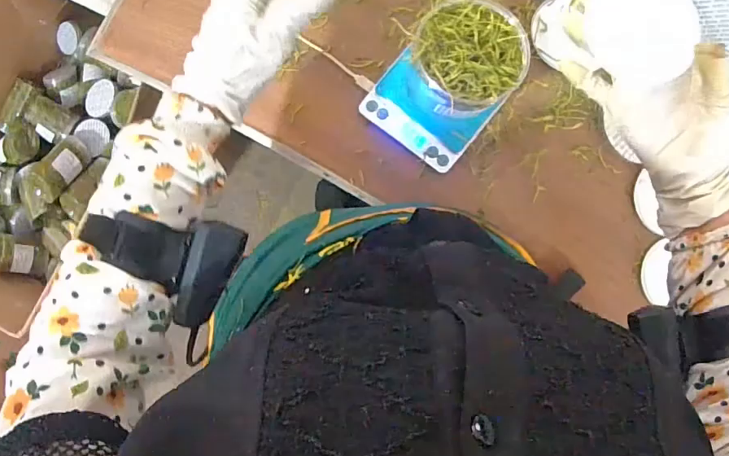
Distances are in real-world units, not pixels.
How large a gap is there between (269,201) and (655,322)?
3.584 ft

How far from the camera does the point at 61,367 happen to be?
239 mm

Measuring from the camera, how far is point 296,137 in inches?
19.13

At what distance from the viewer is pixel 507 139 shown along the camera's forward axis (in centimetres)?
48.0

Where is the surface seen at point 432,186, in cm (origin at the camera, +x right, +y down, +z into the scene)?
(6.5, -4.1, 48.4)

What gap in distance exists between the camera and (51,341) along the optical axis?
0.248 meters

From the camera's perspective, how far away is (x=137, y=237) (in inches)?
11.10

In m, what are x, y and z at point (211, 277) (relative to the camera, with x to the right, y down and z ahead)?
(-0.097, 0.029, 0.308)

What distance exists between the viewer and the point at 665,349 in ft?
0.985

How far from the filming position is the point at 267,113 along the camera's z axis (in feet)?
1.583

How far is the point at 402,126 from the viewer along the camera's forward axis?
1.558 ft

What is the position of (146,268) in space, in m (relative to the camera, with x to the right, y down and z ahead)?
(-0.135, 0.021, 0.290)

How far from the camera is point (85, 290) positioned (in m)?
0.262
